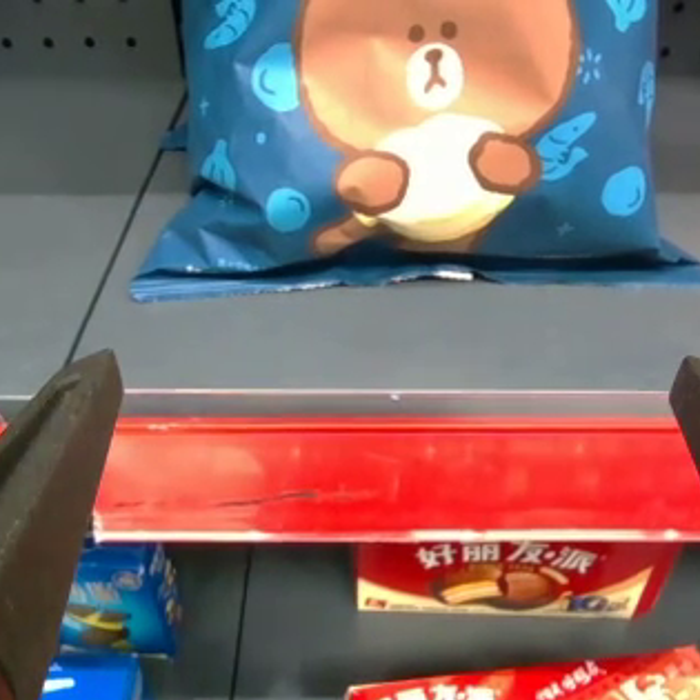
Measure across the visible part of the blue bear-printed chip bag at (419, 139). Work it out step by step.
True span ≈ 15.9 cm
Opposite edges: (190, 149), (648, 130)
Apparent span = √((648 − 190)² + (149 − 130)²) = 458 px
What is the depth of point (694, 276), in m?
0.275
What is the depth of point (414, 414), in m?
0.228
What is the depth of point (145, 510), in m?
0.231
